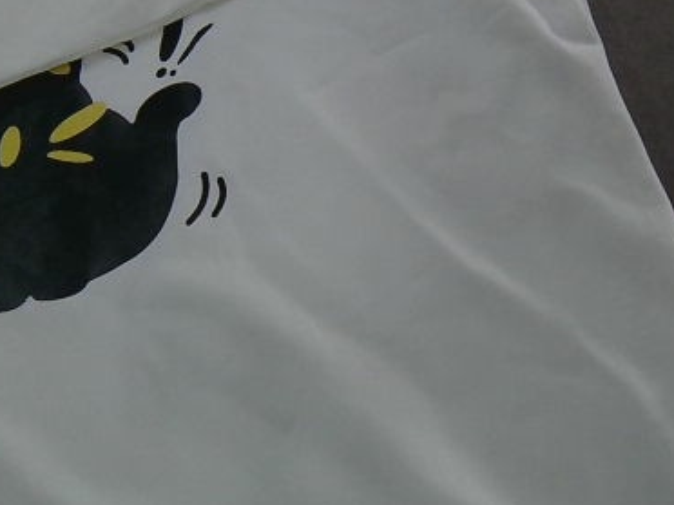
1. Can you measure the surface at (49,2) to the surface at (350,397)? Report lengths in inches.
9.3 inches
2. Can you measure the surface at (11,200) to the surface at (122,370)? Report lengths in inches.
3.9 inches
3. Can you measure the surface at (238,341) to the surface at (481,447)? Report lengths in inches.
3.7 inches
